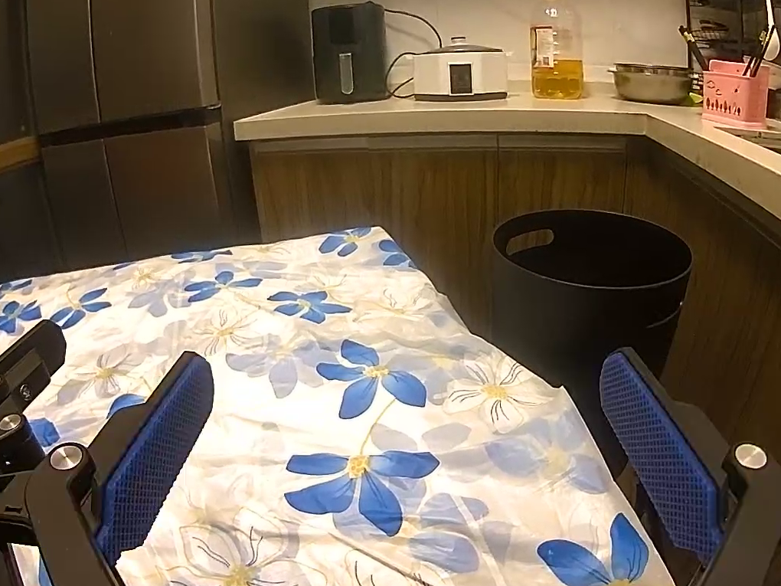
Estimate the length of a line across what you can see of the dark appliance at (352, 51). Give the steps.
Actual size ~ 22.1 cm
Opposite edges: (313, 54), (387, 50)
Size in pixels = sqrt((387 - 313)**2 + (54 - 50)**2) = 74 px
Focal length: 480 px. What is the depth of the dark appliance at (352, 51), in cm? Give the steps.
Distance from the camera = focal length * actual size / size in pixels = 480 * 22.1 / 74 = 143.4 cm
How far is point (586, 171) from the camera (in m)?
1.006
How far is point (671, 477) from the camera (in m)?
0.076
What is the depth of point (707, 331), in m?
0.626
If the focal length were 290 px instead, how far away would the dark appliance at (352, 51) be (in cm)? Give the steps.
Distance from the camera = focal length * actual size / size in pixels = 290 * 22.1 / 74 = 86.6 cm
